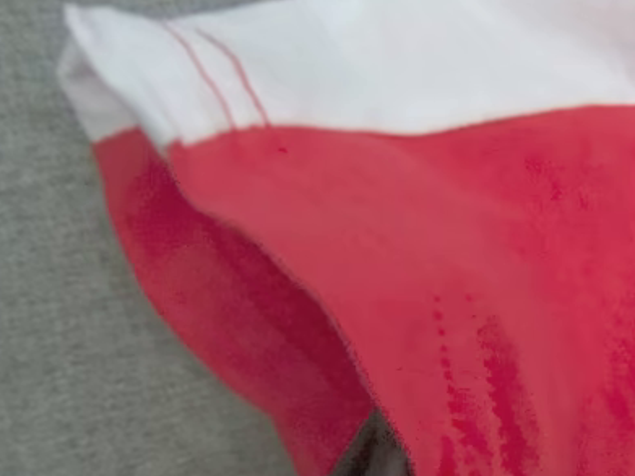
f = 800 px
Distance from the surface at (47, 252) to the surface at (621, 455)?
9.5cm
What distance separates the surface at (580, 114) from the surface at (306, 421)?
6.9cm
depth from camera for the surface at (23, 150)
14.4cm
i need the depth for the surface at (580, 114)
13.8cm
